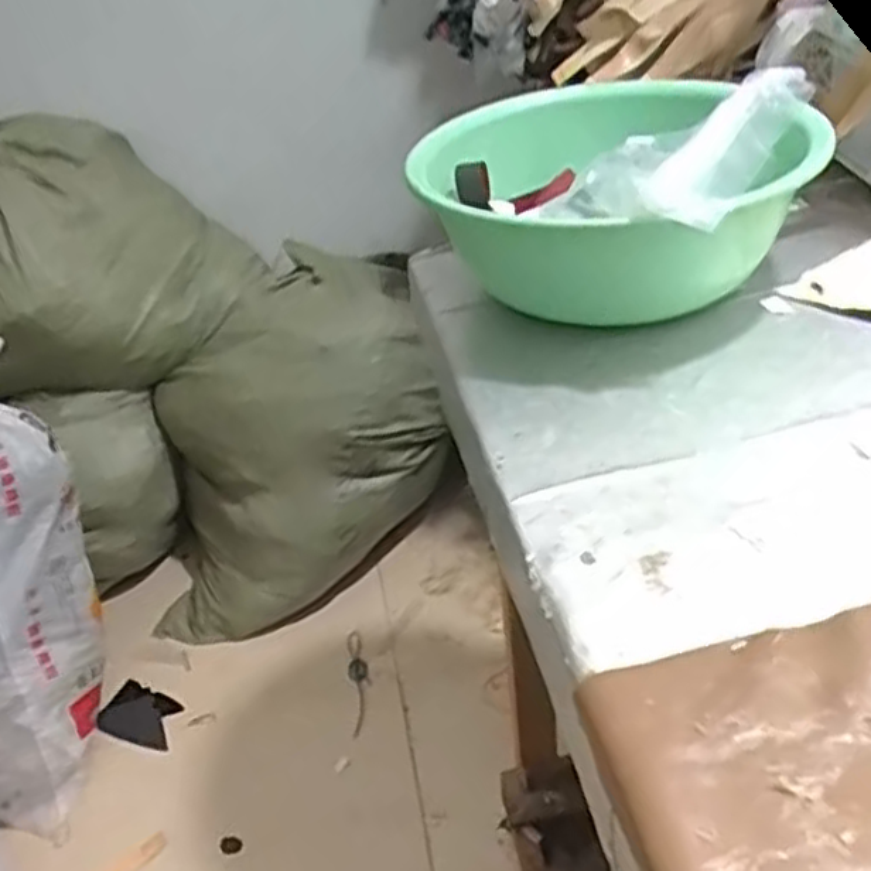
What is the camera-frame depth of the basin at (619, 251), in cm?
75.2
